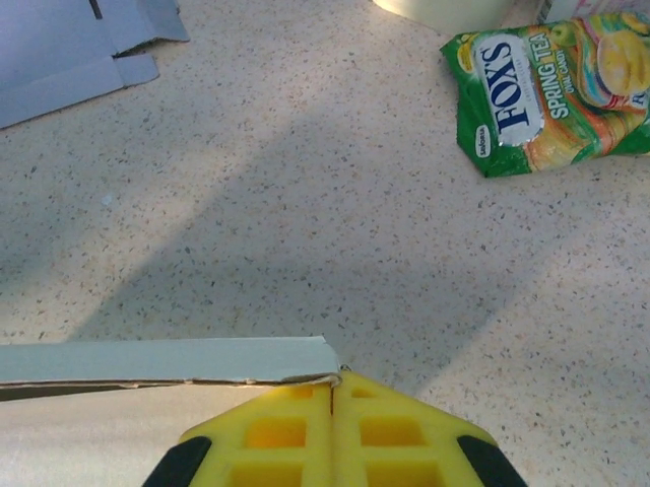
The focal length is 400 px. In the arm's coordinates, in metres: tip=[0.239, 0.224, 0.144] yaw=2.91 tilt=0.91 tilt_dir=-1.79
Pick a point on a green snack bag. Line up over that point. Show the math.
Green snack bag: pixel (554, 93)
Where the gripper would land: (335, 419)
Error right in the image ≈ 0.151 m
Error up in the image ≈ 0.200 m
Image right, in the arm's axes = (cos(yaw), sin(yaw)) = (cos(2.91), sin(2.91)) = (-0.973, 0.230)
Image up, in the arm's axes = (-sin(yaw), cos(yaw)) = (-0.230, -0.973)
Move = error right × image right + error up × image up = 0.151 × (-0.973, 0.230) + 0.200 × (-0.230, -0.973) = (-0.193, -0.160) m
Target = tip + move = (0.239, 0.224) + (-0.193, -0.160) = (0.046, 0.064) m
Length of the move = √((-0.193)² + (-0.160)²) = 0.251 m
Already lined up (within 0.02 m)? 0.251 ≥ 0.02, so no
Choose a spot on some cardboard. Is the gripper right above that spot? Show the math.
Cardboard: pixel (64, 56)
Where the gripper would land: (335, 419)
Error right in the image ≈ -0.208 m
Error up in the image ≈ 0.261 m
Image right, in the arm's axes = (cos(yaw), sin(yaw)) = (cos(2.91), sin(2.91)) = (-0.973, 0.230)
Image up, in the arm's axes = (-sin(yaw), cos(yaw)) = (-0.230, -0.973)
Move = error right × image right + error up × image up = -0.208 × (-0.973, 0.230) + 0.261 × (-0.230, -0.973) = (0.142, -0.302) m
Target = tip + move = (0.239, 0.224) + (0.142, -0.302) = (0.381, -0.078) m
Length of the move = √(0.142² + (-0.302)²) = 0.334 m
Lined up (within 0.02 m)? 0.334 ≥ 0.02, so no
